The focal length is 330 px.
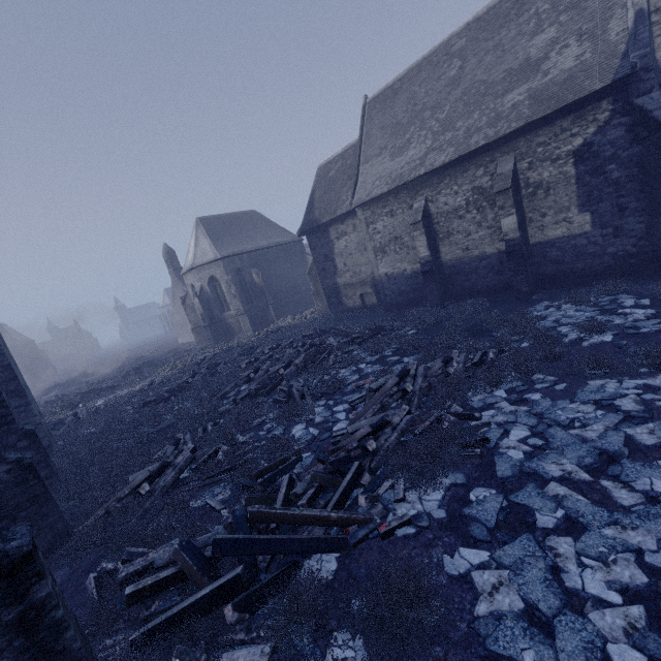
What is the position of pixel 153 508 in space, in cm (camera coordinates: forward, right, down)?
(719, -385, 388)

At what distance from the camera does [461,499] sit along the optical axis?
16.7ft

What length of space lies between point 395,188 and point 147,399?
16.8 m

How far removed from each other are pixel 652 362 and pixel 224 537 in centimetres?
857

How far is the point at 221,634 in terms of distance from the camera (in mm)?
4016

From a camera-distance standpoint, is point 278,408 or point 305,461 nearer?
point 305,461

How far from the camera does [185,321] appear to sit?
4553cm

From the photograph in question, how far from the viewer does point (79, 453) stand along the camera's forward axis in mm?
12086

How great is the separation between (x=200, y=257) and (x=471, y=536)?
3085 cm

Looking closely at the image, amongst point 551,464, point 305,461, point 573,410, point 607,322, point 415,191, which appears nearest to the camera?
point 551,464

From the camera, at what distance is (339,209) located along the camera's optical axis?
866 inches

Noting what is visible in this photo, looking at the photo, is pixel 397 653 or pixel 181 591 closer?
pixel 397 653

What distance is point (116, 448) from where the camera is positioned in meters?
11.0

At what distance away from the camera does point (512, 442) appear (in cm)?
582

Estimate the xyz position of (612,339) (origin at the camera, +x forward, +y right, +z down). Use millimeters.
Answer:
(8438, 7211, 224)

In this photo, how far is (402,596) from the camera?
3.80 metres

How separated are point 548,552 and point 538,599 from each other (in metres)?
0.64

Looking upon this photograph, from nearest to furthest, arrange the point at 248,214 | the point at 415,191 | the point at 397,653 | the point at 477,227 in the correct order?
the point at 397,653 < the point at 477,227 < the point at 415,191 < the point at 248,214

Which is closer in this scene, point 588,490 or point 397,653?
point 397,653

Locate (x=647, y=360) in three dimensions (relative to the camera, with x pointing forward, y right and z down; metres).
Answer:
(6.69, 6.41, 0.62)

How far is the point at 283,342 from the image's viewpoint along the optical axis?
20047 millimetres

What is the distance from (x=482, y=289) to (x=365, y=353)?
784 cm

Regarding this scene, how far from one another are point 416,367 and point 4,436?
39.2 feet
